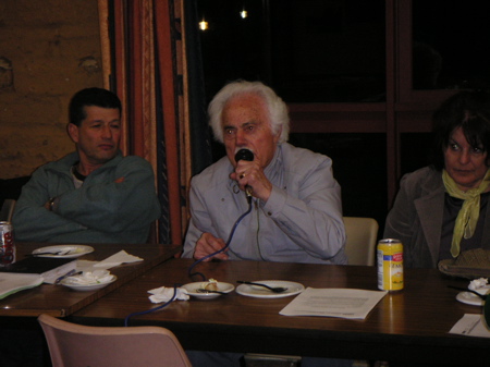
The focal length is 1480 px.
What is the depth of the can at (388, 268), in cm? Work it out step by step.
Opposite edges: (389, 238), (391, 291)
Actual size ~ 13.8 cm
Size in pixels = sqrt((391 - 389)**2 + (291 - 238)**2) = 53 px
Distance = focal length * actual size / size in pixels = 1480 * 13.8 / 53 = 385.4 cm
